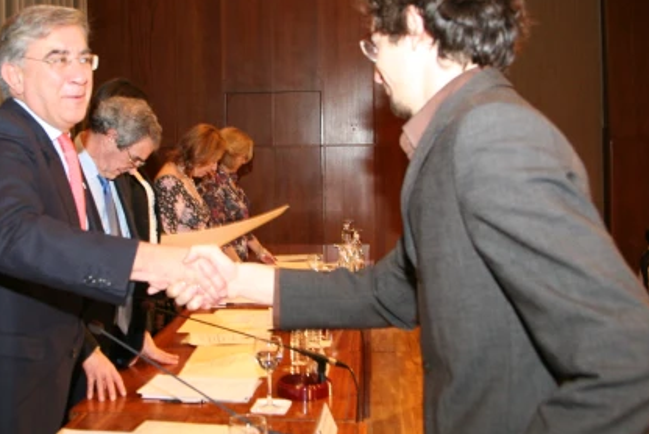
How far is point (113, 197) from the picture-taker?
11.6 ft

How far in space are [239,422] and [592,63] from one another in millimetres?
8722

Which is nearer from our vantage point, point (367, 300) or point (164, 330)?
point (367, 300)

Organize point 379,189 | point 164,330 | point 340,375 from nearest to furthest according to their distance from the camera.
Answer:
1. point 340,375
2. point 164,330
3. point 379,189

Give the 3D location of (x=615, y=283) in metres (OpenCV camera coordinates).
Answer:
(0.36, 0.08, 1.11)

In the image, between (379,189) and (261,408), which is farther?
(379,189)

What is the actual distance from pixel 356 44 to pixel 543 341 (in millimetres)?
6063

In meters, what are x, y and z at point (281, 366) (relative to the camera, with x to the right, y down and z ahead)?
(-0.13, 0.45, 2.65)

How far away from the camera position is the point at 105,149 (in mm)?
3509

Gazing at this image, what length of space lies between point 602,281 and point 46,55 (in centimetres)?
161

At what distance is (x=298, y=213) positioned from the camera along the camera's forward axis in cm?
717

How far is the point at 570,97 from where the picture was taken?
9.61 m

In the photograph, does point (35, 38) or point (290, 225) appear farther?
point (290, 225)

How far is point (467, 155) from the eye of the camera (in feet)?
3.96

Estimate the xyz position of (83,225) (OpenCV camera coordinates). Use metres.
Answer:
(-0.70, 0.03, 2.43)

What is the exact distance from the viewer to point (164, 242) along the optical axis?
2.09 metres

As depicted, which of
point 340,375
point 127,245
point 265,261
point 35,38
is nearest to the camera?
point 127,245

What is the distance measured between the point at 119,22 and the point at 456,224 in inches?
256

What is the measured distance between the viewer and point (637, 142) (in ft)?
30.6

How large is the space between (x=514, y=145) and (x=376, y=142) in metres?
5.94

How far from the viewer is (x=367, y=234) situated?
23.3ft

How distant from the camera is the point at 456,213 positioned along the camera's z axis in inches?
49.2

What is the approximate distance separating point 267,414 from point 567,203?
123cm
